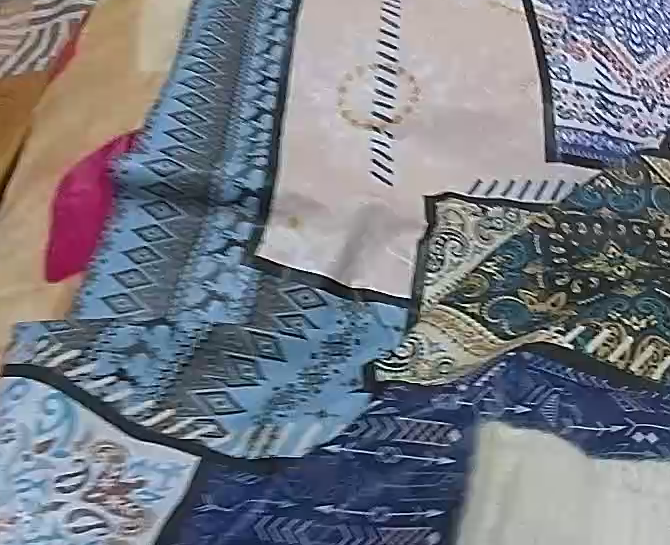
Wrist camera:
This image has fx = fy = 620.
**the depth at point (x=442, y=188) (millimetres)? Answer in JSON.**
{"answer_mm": 368}

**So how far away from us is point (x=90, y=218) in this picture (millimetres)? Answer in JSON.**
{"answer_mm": 331}

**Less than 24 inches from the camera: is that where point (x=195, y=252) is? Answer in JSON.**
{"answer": true}

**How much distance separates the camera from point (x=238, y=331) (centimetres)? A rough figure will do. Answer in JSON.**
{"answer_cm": 29}

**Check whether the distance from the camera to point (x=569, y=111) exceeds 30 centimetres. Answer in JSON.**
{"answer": true}

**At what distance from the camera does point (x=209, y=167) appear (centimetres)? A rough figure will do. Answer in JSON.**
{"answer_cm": 32}

